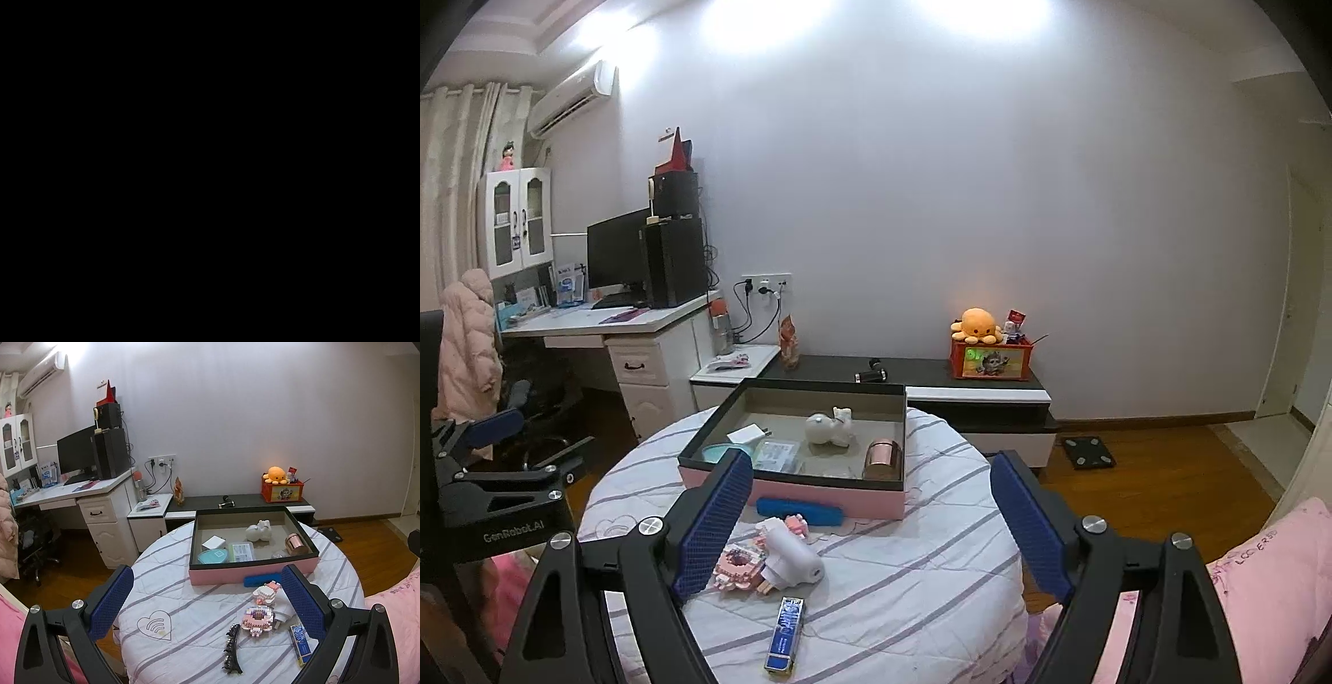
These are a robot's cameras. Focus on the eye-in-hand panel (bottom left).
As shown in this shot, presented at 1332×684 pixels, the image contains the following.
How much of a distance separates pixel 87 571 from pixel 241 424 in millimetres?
1860

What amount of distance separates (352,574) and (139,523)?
1301mm

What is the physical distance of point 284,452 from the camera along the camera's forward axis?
4.630 ft

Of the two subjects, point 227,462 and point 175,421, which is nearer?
point 175,421

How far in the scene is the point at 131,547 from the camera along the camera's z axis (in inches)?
51.16

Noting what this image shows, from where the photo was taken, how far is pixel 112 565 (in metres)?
1.301

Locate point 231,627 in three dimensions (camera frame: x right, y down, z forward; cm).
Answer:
(3.7, 18.7, 24.9)

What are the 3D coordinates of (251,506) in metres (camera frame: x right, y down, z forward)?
(0.319, -0.051, 1.352)

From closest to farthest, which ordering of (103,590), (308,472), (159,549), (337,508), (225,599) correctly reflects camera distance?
(103,590) < (225,599) < (159,549) < (308,472) < (337,508)

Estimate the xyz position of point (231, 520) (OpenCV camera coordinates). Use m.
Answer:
(0.066, 0.023, 0.542)

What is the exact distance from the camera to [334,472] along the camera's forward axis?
146.8 centimetres

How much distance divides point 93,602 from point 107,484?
1179mm

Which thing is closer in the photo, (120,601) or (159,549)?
(120,601)

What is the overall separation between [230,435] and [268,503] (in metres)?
0.633

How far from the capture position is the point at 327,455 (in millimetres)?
1396

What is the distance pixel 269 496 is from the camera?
1.365 m

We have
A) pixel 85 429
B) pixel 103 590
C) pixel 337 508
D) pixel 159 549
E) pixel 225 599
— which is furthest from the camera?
pixel 337 508

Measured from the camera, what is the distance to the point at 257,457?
1437 mm

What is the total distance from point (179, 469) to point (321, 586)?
54.33 inches

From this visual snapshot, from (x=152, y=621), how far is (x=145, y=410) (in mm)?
1489

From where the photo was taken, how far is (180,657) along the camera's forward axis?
0.208 meters

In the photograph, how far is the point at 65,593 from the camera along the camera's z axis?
1.018 meters

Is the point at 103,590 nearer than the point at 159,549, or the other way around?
the point at 103,590
